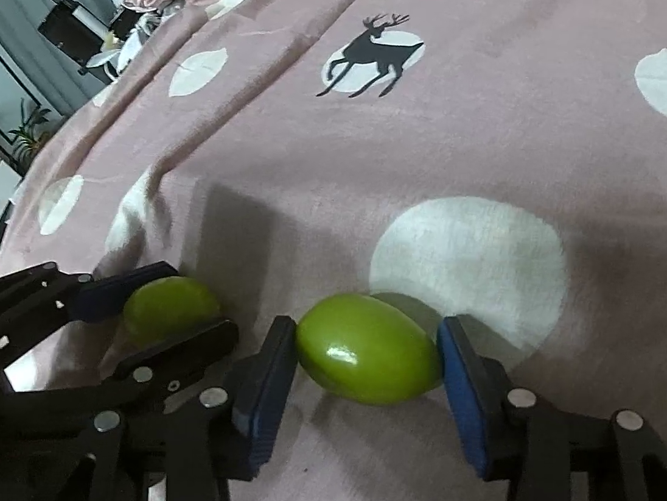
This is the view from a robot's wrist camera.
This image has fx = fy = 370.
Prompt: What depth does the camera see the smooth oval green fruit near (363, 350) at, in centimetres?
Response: 10.0cm.

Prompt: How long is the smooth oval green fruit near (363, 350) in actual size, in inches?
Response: 1.8in.

